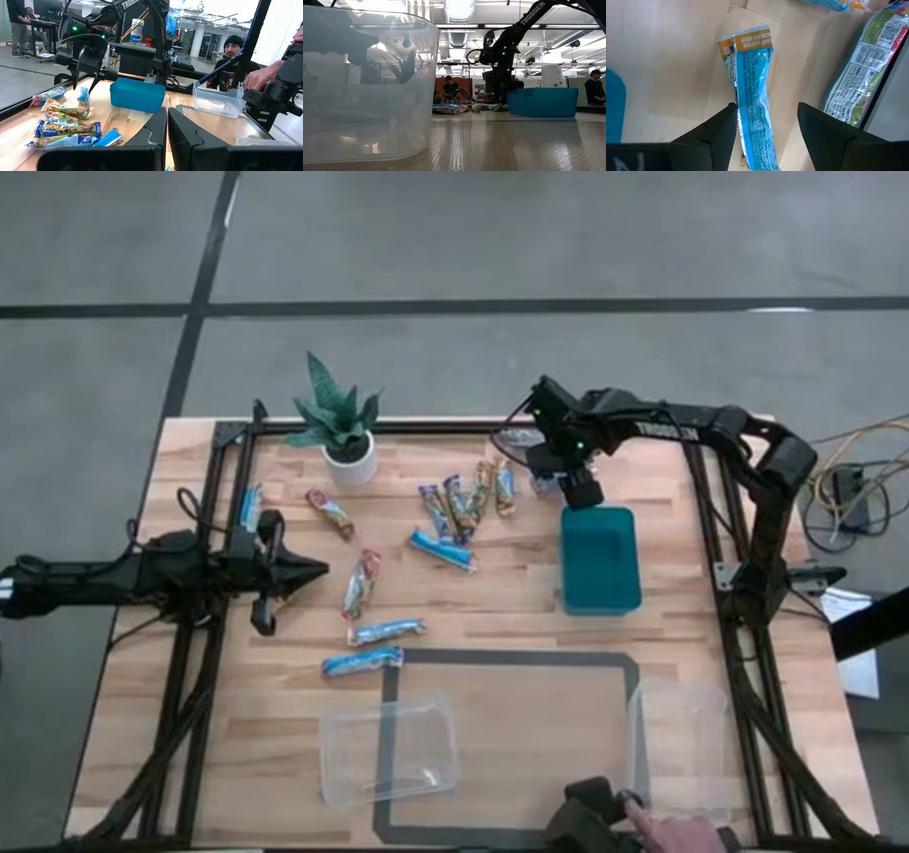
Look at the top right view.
Question: Could you tell me how far to the left or right the multicoloured bar at (862, 76) is from the fingers?
Answer: From here, 0.083 m to the right.

Question: What depth does the camera see the multicoloured bar at (862, 76) at?
Answer: 0.135 m.

